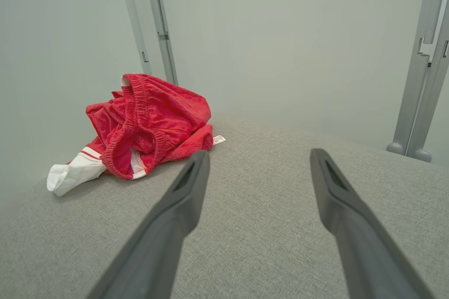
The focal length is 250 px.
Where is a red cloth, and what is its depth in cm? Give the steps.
Location: (150, 121)
Opposite edges: (127, 74), (162, 162)
Size in the image = sqrt((162 - 127)^2 + (162 - 74)^2) = 95 px
Real size: about 14.6 cm
Distance = focal length * real size / size in the image = 250 * 14.6 / 95 = 38.4 cm
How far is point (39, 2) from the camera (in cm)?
63.7
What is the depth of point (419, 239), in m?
0.236
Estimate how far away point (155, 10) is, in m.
1.068
